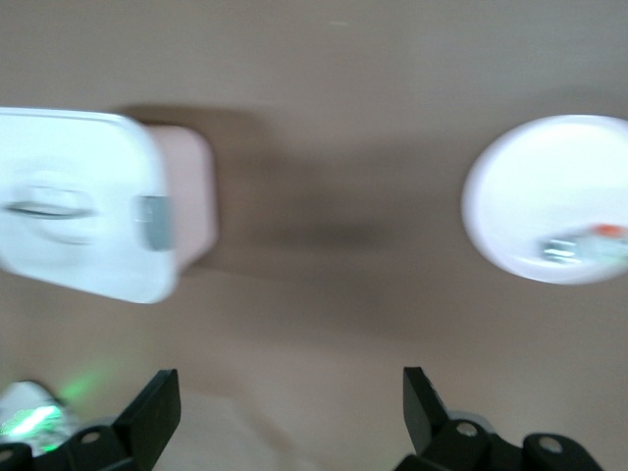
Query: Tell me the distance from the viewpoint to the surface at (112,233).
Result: approx. 46.5 centimeters
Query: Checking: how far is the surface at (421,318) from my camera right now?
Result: approx. 52.6 centimeters
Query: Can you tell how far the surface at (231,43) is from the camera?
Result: approx. 49.1 centimeters
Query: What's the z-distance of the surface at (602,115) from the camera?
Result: approx. 38.0 centimeters
